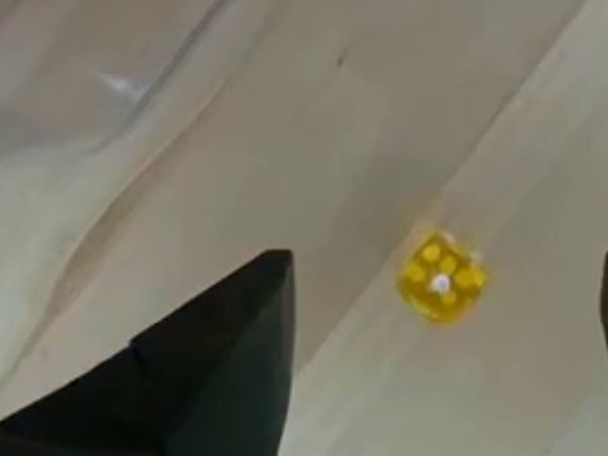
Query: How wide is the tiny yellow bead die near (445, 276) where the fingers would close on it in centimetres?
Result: 1.5
